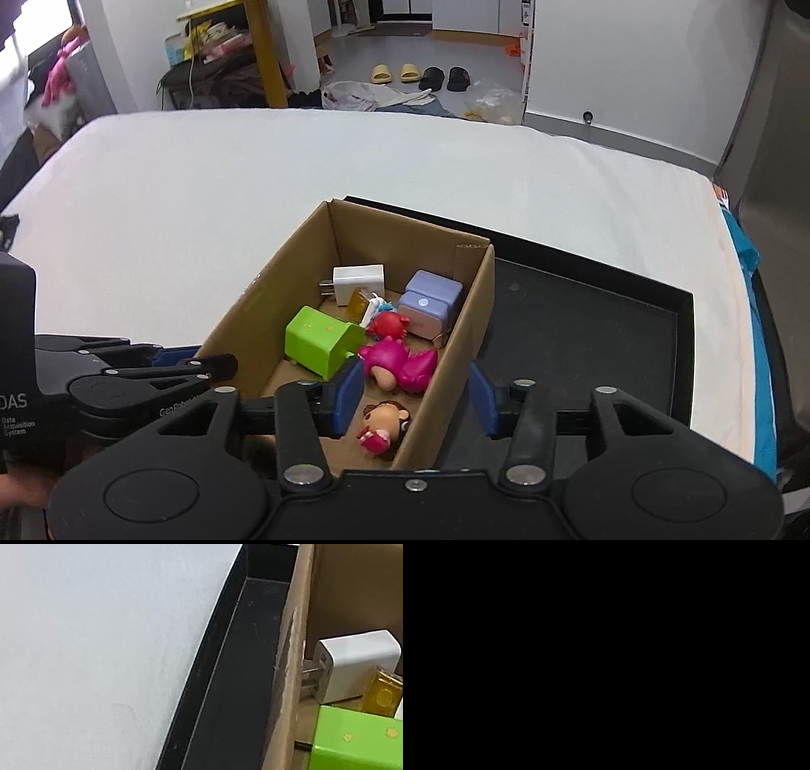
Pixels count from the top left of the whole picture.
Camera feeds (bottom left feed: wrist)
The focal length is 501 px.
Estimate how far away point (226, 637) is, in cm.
30.3
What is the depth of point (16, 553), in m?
0.35
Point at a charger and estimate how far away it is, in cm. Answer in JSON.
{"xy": [355, 668], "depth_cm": 23.4}
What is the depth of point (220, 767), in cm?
24.7
